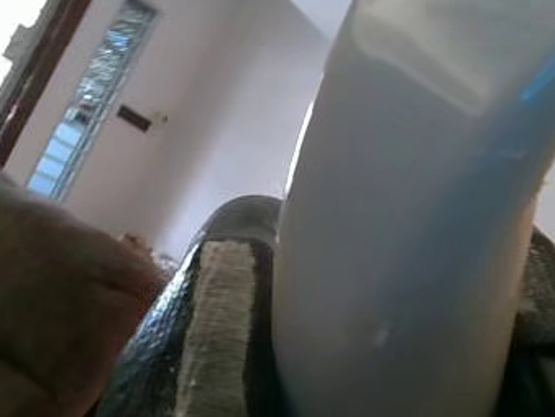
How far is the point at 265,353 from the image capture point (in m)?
0.060

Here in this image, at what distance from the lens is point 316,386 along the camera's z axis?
59mm

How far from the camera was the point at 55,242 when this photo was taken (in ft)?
3.290

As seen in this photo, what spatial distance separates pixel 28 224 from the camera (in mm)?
995

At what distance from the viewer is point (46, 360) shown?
34.65 inches
